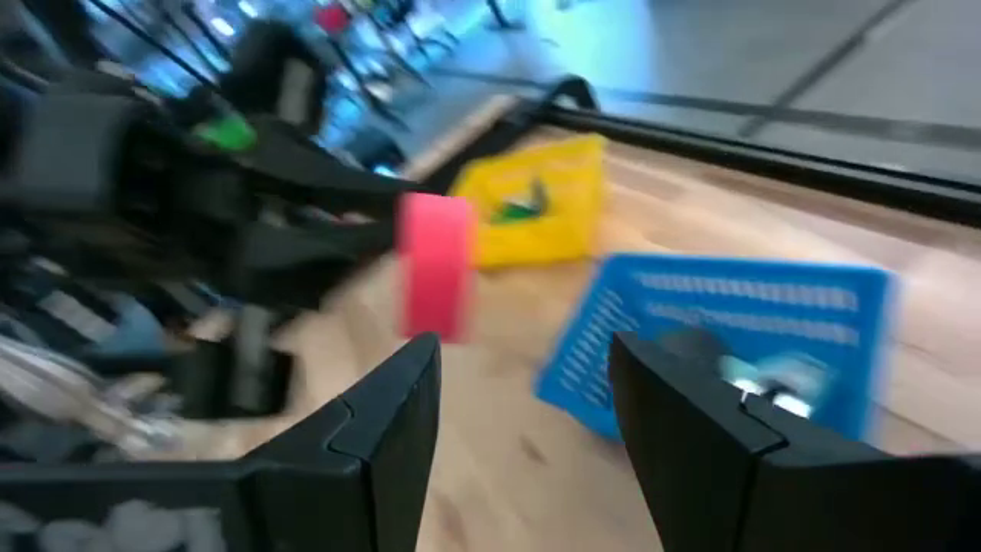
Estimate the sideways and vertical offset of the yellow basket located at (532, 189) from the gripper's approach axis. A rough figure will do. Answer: Move 34 mm right and 40 mm down.
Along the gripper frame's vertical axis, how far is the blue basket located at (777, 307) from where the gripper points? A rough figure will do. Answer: Move the gripper 60 mm down.
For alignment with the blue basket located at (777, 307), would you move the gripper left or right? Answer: Right for the blue basket located at (777, 307).
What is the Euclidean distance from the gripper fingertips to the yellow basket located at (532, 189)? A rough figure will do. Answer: 401 mm, roughly.
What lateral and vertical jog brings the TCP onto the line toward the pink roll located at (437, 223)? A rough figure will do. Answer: Approximately 29 mm left and 8 mm up.
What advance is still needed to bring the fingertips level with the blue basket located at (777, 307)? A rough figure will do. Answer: Something like 159 mm.
